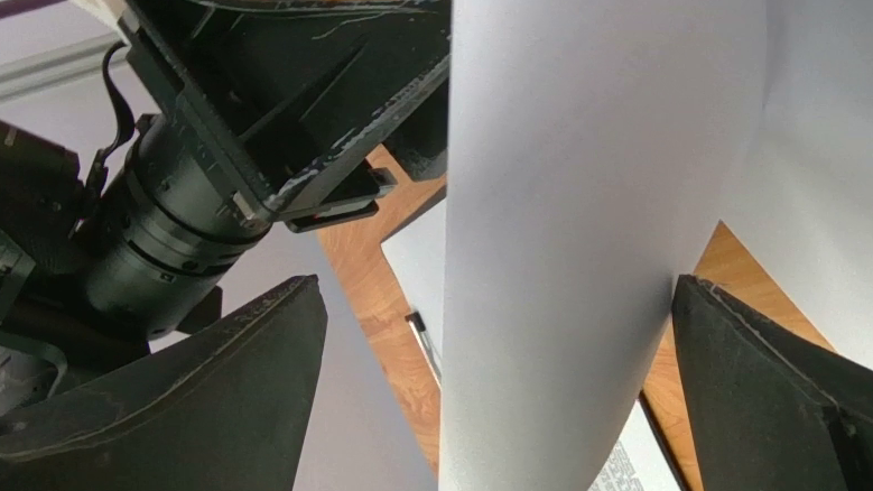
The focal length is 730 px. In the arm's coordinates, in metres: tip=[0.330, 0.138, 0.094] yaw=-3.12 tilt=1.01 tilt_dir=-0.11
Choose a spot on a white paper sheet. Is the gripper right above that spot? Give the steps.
White paper sheet: pixel (610, 14)
Going straight down, the gripper lands at: (772, 154)
Error right in the picture ≈ -0.010 m
Error up in the picture ≈ 0.048 m
Picture right, in the arm's axes = (cos(yaw), sin(yaw)) = (cos(-3.12), sin(-3.12)) = (-1.000, -0.022)
Picture up, in the arm's axes = (-sin(yaw), cos(yaw)) = (0.022, -1.000)
Move = error right * picture right + error up * picture up = -0.010 * (-1.000, -0.022) + 0.048 * (0.022, -1.000) = (0.011, -0.048) m
Target = tip + move = (0.330, 0.138) + (0.011, -0.048) = (0.341, 0.090) m
Distance to move = sqrt(0.011^2 + (-0.048)^2) = 0.049 m
Lined up (within 0.02 m)? 0.049 >= 0.02, so no
